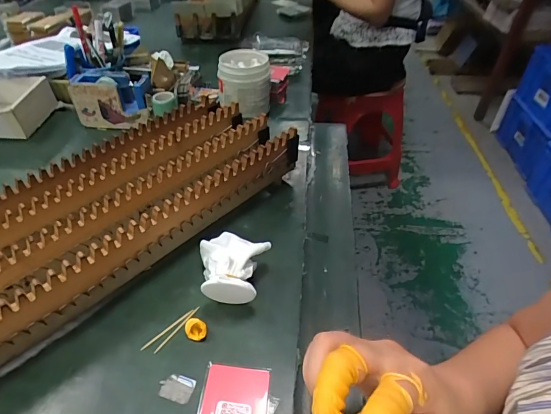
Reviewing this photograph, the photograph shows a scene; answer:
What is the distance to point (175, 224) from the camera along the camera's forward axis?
396 millimetres

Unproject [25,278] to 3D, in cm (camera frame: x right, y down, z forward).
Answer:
(-24.6, 7.1, 34.3)

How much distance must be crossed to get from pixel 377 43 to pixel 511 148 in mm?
950

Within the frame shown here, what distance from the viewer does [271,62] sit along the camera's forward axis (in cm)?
81.1

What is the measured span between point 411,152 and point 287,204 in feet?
4.854

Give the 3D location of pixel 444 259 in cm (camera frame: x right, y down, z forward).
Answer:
(60.6, 19.1, 140.7)

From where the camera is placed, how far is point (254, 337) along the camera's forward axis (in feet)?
1.176

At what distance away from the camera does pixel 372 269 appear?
53.66 inches

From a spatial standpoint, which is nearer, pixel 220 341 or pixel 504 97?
pixel 220 341

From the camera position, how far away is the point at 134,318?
360mm

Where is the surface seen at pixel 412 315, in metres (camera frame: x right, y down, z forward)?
(0.432, 0.345, 1.228)

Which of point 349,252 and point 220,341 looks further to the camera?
point 349,252

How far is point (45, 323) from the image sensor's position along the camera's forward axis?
318 millimetres

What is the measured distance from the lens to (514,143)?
1.802 meters

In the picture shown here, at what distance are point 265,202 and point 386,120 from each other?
4.038 feet

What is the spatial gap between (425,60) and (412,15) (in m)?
1.421

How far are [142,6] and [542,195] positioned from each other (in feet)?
5.472

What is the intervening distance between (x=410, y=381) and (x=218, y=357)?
18.1cm

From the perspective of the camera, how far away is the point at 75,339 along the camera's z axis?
34.3cm

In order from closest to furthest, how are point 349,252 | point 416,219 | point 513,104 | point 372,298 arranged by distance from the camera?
point 349,252
point 372,298
point 416,219
point 513,104

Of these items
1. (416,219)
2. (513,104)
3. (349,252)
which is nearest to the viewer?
(349,252)

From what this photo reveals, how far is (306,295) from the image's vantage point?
1.329 ft

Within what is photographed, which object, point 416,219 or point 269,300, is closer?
point 269,300
